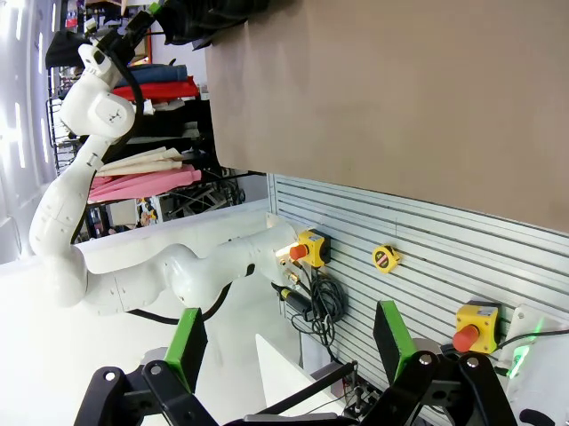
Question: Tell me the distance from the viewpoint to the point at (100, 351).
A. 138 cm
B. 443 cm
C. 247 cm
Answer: A

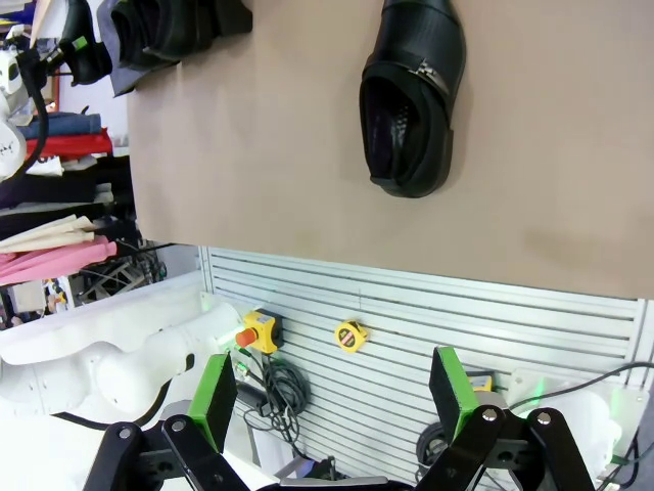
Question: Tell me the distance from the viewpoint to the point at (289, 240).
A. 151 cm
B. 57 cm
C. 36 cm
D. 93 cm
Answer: B

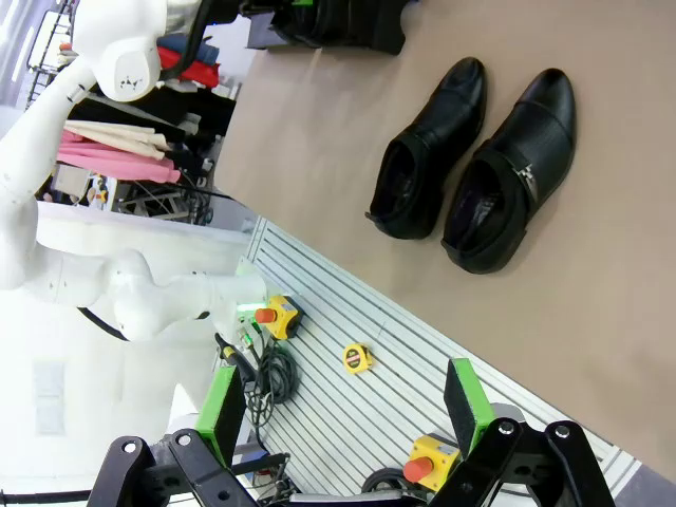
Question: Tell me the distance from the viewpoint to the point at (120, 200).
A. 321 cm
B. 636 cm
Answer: A

